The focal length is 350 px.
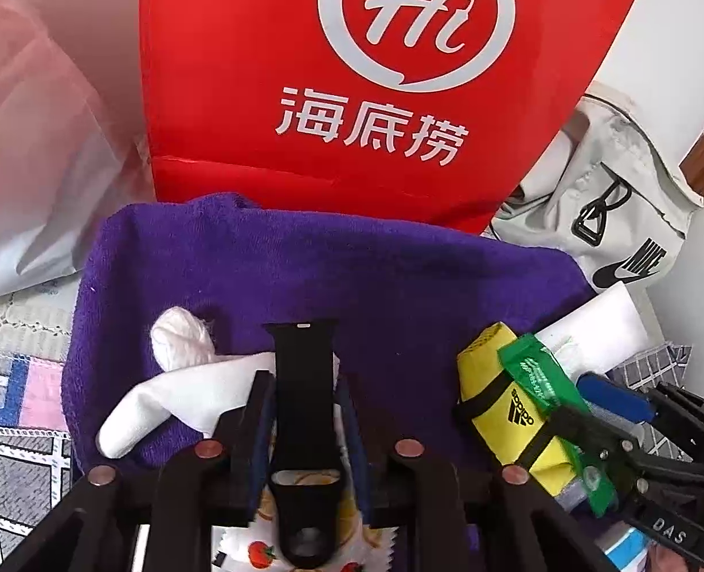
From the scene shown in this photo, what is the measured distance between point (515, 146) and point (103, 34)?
0.24m

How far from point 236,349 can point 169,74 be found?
5.32 inches

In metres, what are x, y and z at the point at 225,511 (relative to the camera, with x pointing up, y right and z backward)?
(-0.049, -0.026, -0.061)

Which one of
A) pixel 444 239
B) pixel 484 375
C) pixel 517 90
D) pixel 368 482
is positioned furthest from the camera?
pixel 444 239

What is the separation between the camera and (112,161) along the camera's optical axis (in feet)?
0.50

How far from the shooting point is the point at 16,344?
121 millimetres

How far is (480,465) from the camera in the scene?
6.75 inches

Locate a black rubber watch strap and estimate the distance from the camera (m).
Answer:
(304,394), 0.119 m

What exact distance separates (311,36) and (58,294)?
0.18m

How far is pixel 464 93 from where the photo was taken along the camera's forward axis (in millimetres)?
146

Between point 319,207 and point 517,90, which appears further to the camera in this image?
point 319,207

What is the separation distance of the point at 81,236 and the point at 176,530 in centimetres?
16.2

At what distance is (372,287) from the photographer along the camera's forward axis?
211mm

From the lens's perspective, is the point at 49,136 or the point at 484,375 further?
the point at 484,375

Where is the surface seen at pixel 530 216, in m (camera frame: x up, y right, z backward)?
(0.058, 0.152, -0.267)

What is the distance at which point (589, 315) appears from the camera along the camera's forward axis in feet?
0.67

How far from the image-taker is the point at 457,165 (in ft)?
0.61

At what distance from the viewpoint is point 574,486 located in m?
0.18
